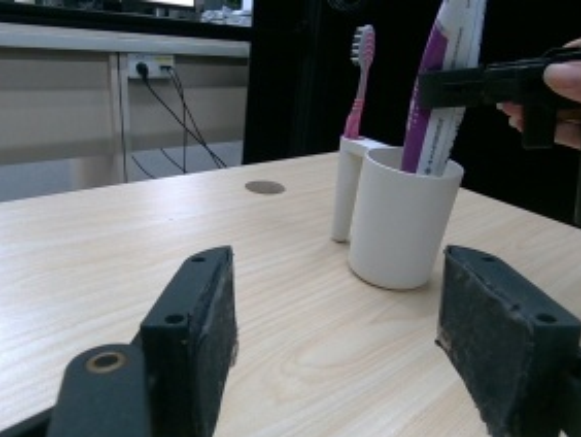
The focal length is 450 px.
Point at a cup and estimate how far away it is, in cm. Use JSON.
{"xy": [404, 200], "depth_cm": 31.5}
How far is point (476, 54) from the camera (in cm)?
28.3
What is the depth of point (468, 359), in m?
0.090
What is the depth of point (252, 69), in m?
1.367
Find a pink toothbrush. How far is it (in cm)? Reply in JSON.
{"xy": [365, 34], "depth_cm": 34.7}
